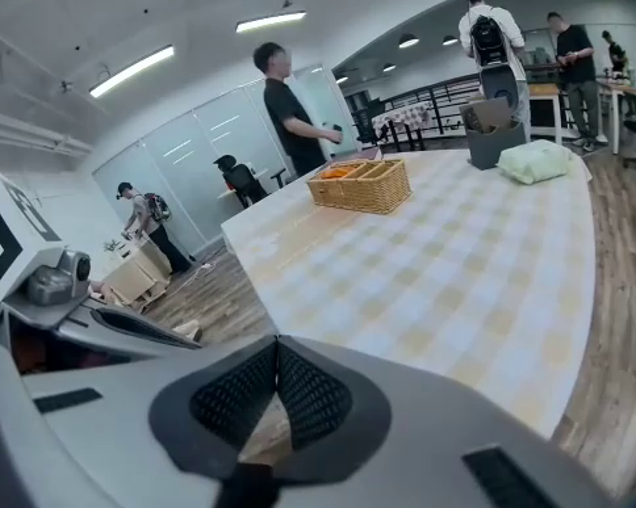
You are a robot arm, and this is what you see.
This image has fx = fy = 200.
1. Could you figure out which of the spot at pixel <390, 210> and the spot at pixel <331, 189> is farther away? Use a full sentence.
In terms of distance to the camera, between the spot at pixel <390, 210> and the spot at pixel <331, 189> the larger belongs to the spot at pixel <331, 189>.
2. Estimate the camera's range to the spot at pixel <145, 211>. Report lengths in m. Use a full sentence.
The photo places the spot at pixel <145, 211> at a depth of 2.24 meters.
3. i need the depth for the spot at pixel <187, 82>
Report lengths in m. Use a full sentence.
In this image, the depth of the spot at pixel <187, 82> is roughly 2.35 meters.
